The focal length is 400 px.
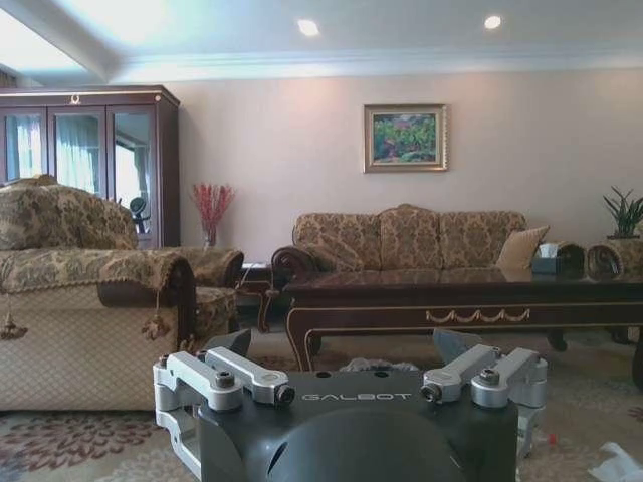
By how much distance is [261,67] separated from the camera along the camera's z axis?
3634 millimetres

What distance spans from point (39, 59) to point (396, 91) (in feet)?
9.938

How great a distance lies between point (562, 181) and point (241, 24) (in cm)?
310.3

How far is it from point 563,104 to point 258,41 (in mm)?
2801

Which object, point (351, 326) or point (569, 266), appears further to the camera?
point (569, 266)

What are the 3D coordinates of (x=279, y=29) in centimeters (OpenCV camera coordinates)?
(-34.7, -177.7, 321.5)

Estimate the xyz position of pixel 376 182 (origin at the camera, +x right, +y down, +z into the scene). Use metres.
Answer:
(0.496, -0.586, 3.621)

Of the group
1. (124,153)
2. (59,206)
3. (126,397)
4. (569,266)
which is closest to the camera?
(126,397)

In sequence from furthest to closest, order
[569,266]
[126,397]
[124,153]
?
[124,153] → [569,266] → [126,397]

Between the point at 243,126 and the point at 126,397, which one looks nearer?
the point at 126,397

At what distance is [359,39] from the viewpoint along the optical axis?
11.160 ft

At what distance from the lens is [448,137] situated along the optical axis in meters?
3.600

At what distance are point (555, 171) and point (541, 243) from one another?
1169 millimetres

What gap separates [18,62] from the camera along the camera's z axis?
3.290m

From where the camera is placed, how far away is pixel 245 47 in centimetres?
349.8

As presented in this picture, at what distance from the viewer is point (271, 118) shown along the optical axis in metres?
3.639

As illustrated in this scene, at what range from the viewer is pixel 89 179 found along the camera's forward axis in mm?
3328

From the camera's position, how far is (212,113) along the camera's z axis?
11.977 feet

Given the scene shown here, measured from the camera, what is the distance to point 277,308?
119.40 inches

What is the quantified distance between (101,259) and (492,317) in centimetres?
151.7

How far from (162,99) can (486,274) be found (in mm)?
2891

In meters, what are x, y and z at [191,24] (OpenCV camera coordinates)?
(-1.042, -1.768, 3.121)
